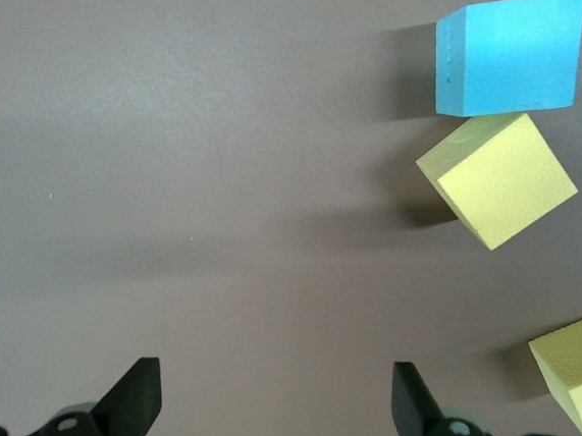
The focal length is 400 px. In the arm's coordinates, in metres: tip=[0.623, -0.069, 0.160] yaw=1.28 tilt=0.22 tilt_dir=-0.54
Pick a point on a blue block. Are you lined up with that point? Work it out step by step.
Blue block: at (512, 53)
Where the gripper would land: (300, 248)
Gap right in the picture ≈ 0.121 m
Gap up in the picture ≈ 0.136 m
Picture right, in the arm's axes = (cos(yaw), sin(yaw)) = (cos(1.28), sin(1.28)) = (0.287, 0.958)
Picture up, in the arm's axes = (-sin(yaw), cos(yaw)) = (-0.958, 0.287)
Move = gap right · picture right + gap up · picture up = 0.121 · (0.287, 0.958) + 0.136 · (-0.958, 0.287) = (-0.096, 0.155) m
Goal = tip + move = (0.623, -0.069) + (-0.096, 0.155) = (0.527, 0.086) m
Distance to move = √((-0.096)² + 0.155²) = 0.182 m
Lined up (within 0.02 m)? 0.182 ≥ 0.02, so no
